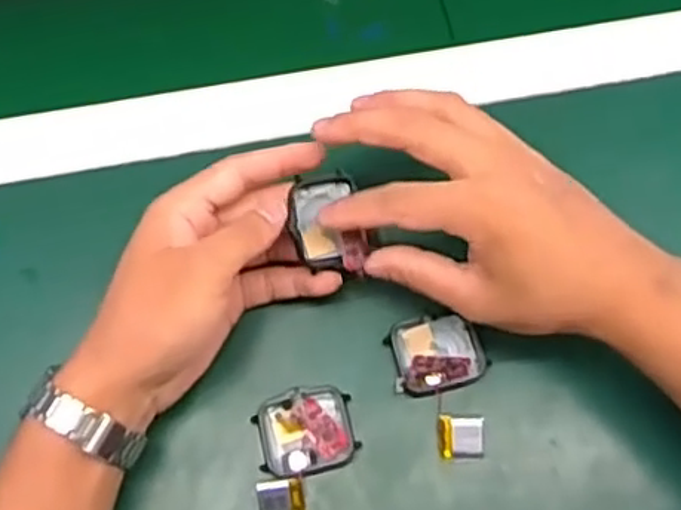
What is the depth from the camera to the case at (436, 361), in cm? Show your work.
Edges: (395, 378), (485, 355)
Physical span across the line of sight ≈ 4.6 cm
Span in pixels = √((485 − 395)² + (378 − 355)²) = 93 px
Focal length ≈ 840 px
Depth = focal length × physical span / span in pixels = 840 × 4.6 / 93 = 41.5 cm
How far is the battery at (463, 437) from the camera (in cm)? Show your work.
Edges: (437, 437), (484, 437)
Physical span across the line of sight ≈ 2.3 cm
Span in pixels = 484 − 437 = 47 px
Depth = focal length × physical span / span in pixels = 840 × 2.3 / 47 = 41.1 cm
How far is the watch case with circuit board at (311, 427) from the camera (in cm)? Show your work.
Edges: (252, 422), (351, 422)
Physical span across the line of sight ≈ 4.9 cm
Span in pixels = 351 − 252 = 99 px
Depth = focal length × physical span / span in pixels = 840 × 4.9 / 99 = 41.6 cm
